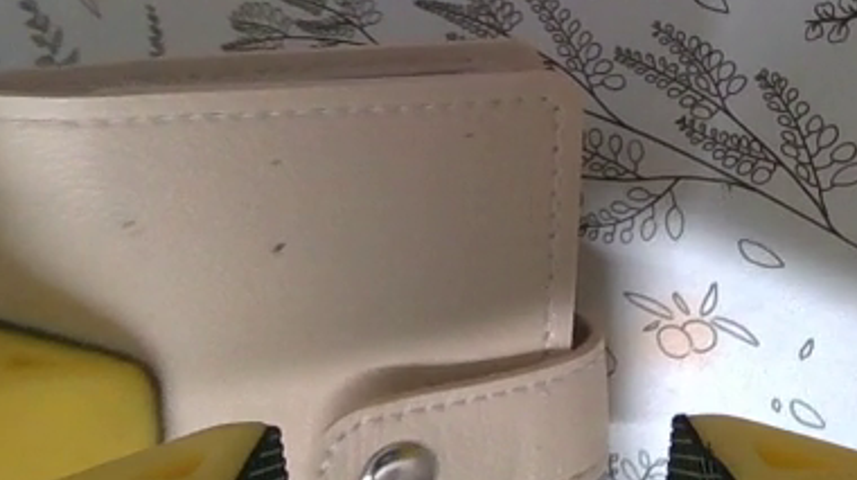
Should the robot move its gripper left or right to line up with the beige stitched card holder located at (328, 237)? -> left
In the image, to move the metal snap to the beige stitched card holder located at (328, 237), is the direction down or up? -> up
